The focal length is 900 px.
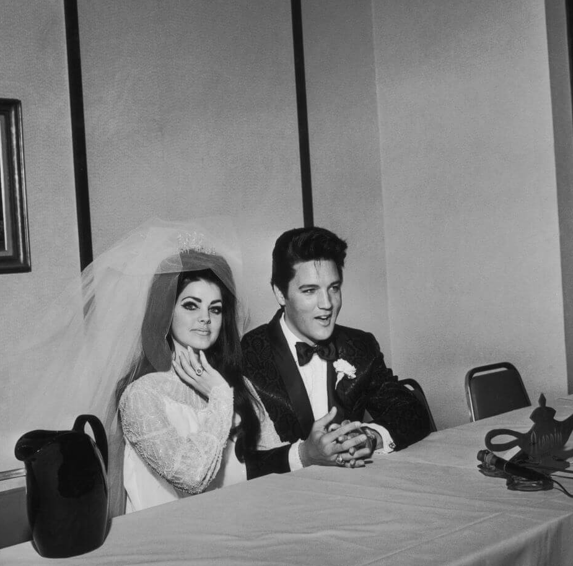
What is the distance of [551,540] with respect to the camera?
1.78 meters

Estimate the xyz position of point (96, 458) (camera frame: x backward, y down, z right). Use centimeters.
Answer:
(-176, 34, -37)

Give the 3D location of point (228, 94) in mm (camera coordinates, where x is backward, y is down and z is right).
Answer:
(-3707, -777, -240)

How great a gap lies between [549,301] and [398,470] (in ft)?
6.60

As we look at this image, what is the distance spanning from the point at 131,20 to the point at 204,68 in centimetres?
39

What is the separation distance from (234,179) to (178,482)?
4.45 feet

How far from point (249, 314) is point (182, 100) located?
0.91 meters

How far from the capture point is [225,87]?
3697 mm

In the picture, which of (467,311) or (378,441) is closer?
(378,441)

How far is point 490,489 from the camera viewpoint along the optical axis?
2.08 metres

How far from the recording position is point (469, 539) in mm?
1693

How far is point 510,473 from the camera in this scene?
2.10m

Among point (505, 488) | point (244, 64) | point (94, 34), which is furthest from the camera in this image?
point (244, 64)

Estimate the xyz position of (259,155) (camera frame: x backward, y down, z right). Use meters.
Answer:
(-3.83, -0.54, -0.11)

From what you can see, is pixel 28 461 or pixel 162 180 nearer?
pixel 28 461

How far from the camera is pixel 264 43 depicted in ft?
12.7

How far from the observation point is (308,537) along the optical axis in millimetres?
1754

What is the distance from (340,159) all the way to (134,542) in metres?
2.74

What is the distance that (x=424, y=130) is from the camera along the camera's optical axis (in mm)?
4364

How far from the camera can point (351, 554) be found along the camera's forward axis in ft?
5.38

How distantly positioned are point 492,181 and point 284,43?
1.15 m

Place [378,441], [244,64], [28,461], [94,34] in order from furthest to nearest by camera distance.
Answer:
[244,64]
[94,34]
[378,441]
[28,461]

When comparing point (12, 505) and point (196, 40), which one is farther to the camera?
point (196, 40)
